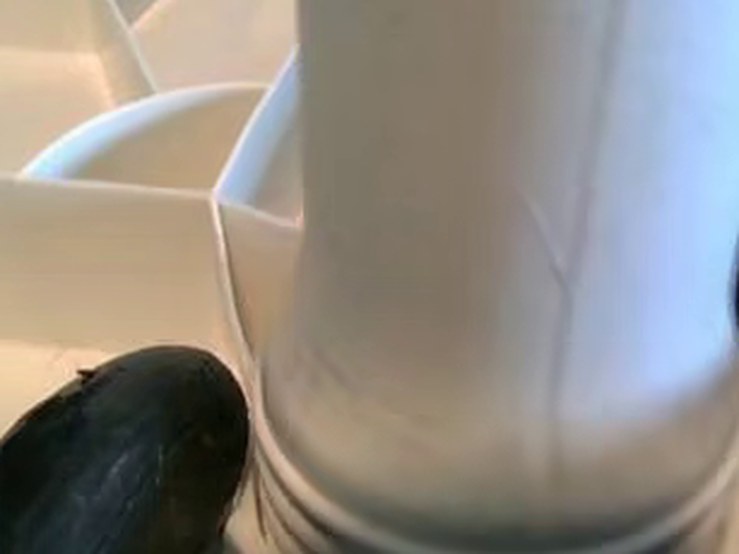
The spot at pixel (429, 408) appears at a camera distance of 7.2 centimetres.
Seen from the camera, the spot at pixel (432, 75) lies at a depth of 5.7 centimetres.
In the real scene, the spot at pixel (711, 287) and the spot at pixel (607, 473) are separated by 1.5 centimetres, point to point.
From where the picture was taken, the spot at pixel (559, 49) is about 5.5 centimetres away.
